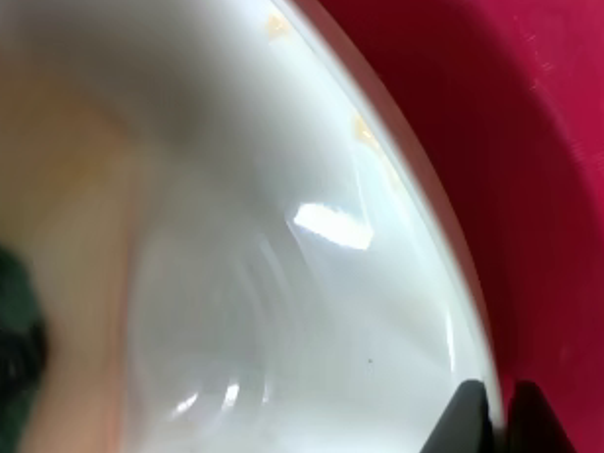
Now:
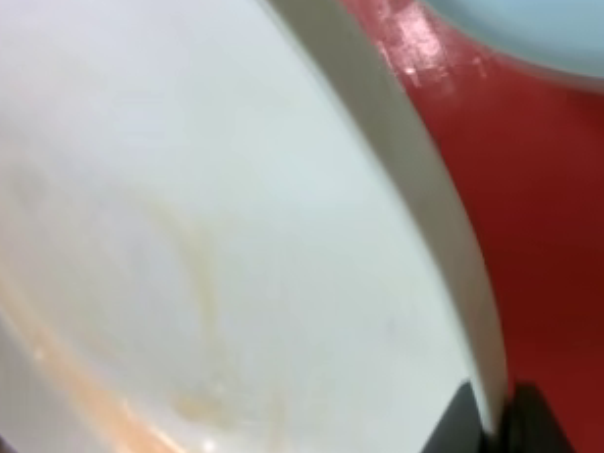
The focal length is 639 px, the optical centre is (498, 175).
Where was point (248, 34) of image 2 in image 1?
moved
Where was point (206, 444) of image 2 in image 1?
out of view
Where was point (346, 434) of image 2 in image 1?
out of view
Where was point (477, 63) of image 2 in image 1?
out of view
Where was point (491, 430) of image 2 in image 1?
on the gripper
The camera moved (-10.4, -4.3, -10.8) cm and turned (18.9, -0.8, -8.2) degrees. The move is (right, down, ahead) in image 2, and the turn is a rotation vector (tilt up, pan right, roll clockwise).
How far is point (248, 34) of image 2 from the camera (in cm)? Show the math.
Same point in image 1: it moved, so can't triangulate
Estimated depth ≈ 8.3 cm
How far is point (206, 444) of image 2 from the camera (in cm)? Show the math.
Same point in image 1: out of view, so can't triangulate
Estimated depth ≈ 12.7 cm
